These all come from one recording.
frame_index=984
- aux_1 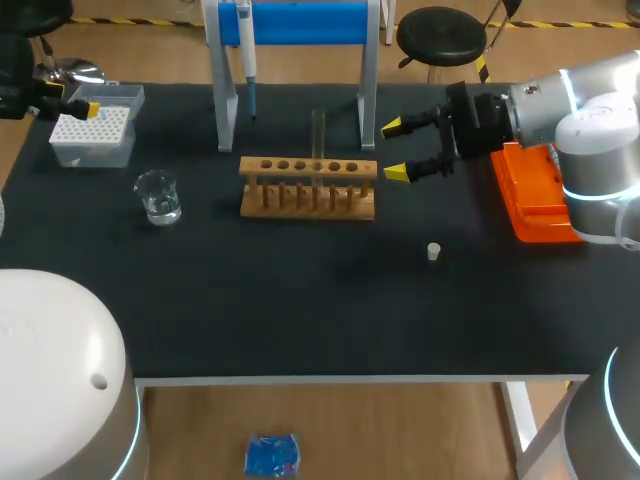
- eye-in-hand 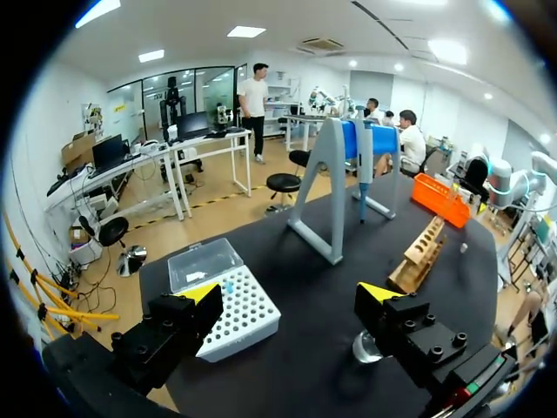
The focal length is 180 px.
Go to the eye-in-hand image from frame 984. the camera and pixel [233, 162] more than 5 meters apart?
no
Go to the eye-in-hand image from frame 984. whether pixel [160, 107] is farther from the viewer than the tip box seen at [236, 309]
yes
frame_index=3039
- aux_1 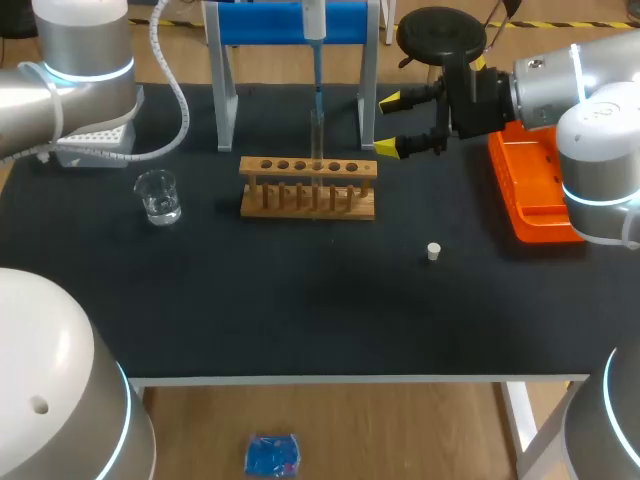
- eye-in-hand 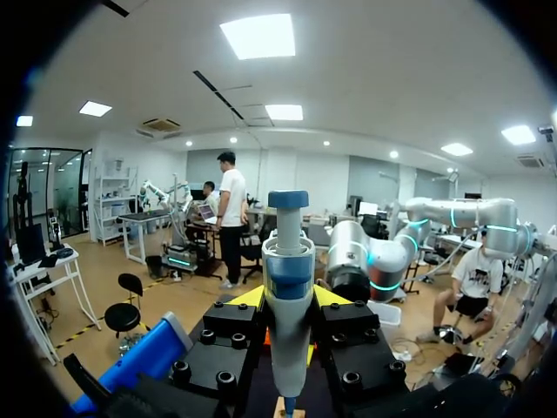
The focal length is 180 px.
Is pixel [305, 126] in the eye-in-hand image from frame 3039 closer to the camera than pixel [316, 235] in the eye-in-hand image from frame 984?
no
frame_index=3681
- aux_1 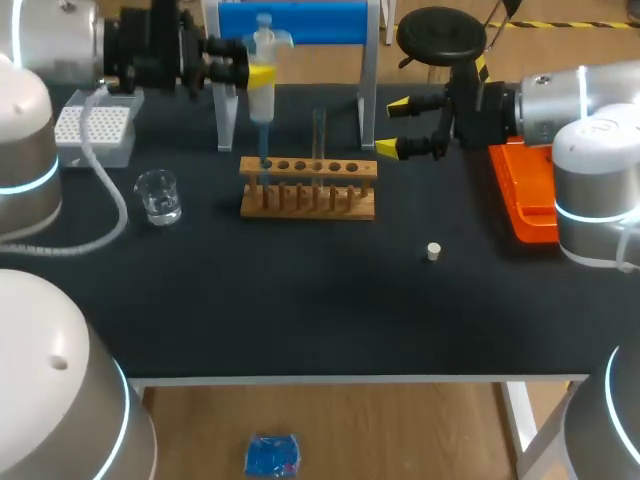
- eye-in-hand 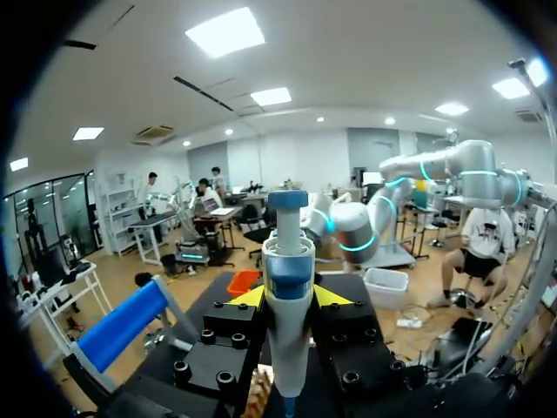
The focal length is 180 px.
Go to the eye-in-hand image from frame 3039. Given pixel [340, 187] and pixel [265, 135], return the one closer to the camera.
pixel [265, 135]
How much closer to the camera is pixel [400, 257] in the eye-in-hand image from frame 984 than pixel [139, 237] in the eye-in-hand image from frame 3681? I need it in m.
2.90 meters
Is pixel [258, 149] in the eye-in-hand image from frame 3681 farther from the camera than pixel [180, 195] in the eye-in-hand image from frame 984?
yes
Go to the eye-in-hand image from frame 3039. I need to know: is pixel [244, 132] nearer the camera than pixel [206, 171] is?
yes
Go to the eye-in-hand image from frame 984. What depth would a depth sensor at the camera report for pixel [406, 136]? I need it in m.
~1.86 meters
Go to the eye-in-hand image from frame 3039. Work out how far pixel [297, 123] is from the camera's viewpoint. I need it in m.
~3.34 meters
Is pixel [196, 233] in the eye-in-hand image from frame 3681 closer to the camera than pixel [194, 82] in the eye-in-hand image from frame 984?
yes
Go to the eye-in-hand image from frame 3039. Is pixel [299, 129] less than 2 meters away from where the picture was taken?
no
